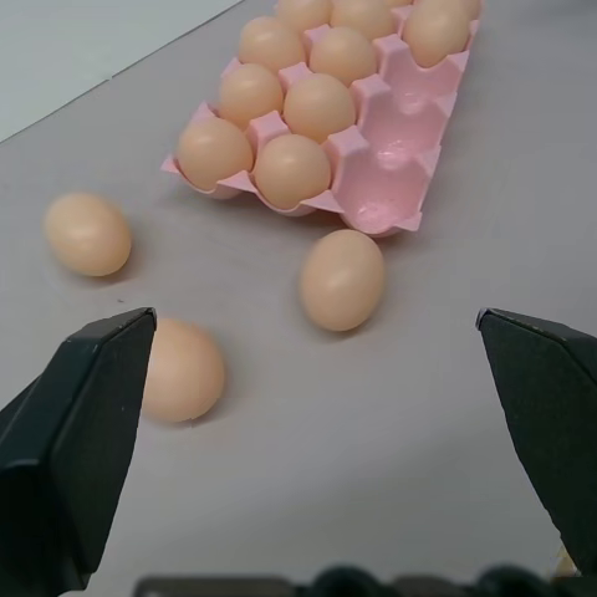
The direct distance between the pink moulded egg carton near (383,158) and the smooth pale orange-tan egg near (291,171) works out to 70 mm.
From where the picture was taken, the smooth pale orange-tan egg near (291,171) is about 232 mm away.
A grasp on the smooth pale orange-tan egg near (291,171) requires a jaw opening of about 36 mm.
